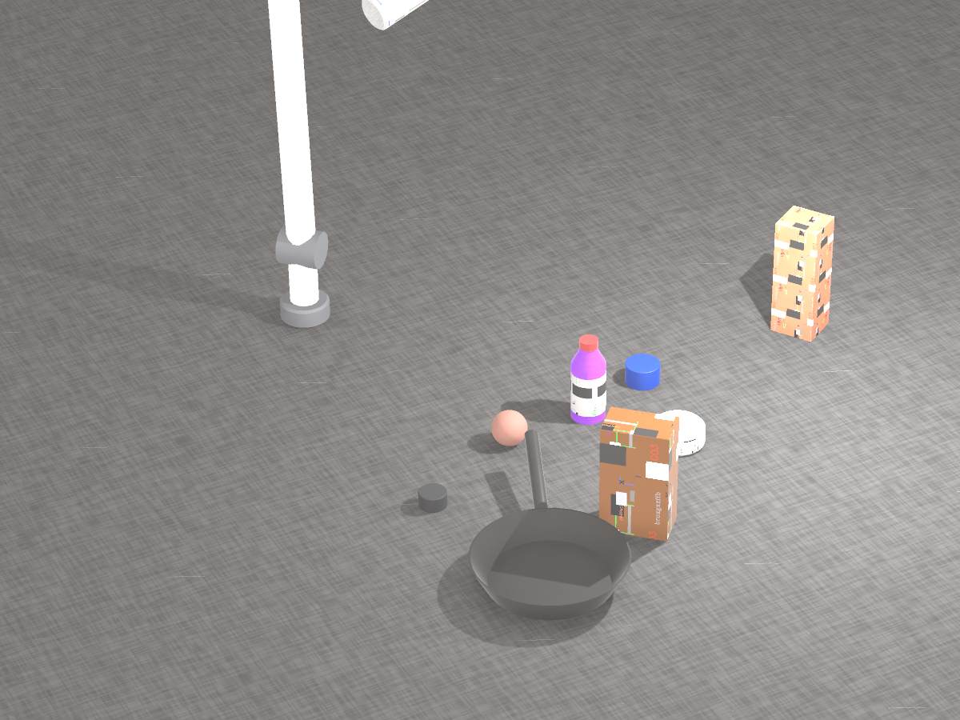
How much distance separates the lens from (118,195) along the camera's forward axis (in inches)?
221.84

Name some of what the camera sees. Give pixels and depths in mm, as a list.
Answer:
- box (639, 472): 4699 mm
- pan (549, 555): 4721 mm

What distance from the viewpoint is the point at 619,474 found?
471.1 centimetres

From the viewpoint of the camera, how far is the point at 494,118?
5854 millimetres

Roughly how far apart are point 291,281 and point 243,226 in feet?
1.105

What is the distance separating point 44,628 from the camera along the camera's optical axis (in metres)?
4.596

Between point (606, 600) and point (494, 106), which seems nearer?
point (606, 600)

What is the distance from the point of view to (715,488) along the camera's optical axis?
4.867 meters

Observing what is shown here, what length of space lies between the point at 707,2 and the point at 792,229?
48.30 inches

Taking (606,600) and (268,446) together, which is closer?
(606,600)

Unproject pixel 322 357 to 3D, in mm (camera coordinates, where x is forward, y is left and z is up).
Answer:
(5188, 257, 5)

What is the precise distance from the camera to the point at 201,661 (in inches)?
178.27

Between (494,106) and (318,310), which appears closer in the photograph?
(318,310)

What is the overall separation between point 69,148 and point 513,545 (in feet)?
4.819

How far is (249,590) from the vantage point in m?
4.666

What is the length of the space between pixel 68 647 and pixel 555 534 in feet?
2.450

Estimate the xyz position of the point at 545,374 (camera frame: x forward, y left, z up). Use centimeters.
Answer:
(513.6, -10.6, -2.4)

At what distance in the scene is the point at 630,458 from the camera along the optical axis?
4690 mm
